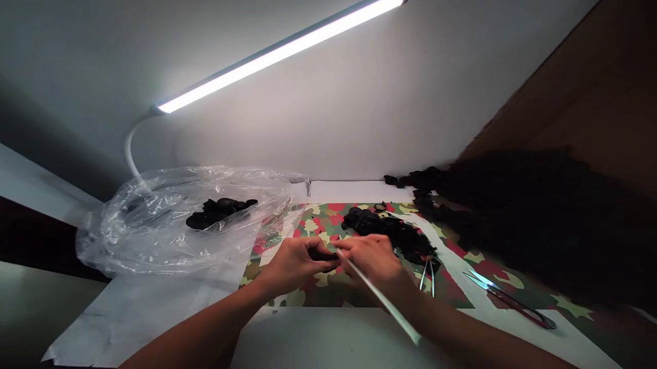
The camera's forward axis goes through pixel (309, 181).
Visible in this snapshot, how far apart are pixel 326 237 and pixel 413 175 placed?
403mm

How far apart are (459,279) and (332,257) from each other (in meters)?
0.24

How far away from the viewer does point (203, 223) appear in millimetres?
386

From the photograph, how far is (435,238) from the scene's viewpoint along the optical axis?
0.36 metres

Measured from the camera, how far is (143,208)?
38.1cm

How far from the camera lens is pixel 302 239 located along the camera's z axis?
0.25 meters

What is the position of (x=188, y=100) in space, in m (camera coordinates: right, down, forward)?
(-0.192, -0.171, 0.254)

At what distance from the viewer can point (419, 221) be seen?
1.320 ft

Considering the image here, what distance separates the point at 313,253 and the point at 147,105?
0.42 m

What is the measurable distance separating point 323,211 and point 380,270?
262 mm

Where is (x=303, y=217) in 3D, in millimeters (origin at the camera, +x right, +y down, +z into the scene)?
(-14, 129, 426)

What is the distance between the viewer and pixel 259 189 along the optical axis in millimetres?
414

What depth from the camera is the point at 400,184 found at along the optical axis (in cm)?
53.9

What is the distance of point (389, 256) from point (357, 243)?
1.70 inches

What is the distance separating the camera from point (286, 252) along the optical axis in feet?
0.77

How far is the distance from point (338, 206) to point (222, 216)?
0.31m

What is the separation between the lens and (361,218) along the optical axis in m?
0.38

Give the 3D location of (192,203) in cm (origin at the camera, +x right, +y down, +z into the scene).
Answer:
(-31.7, 8.0, 43.5)
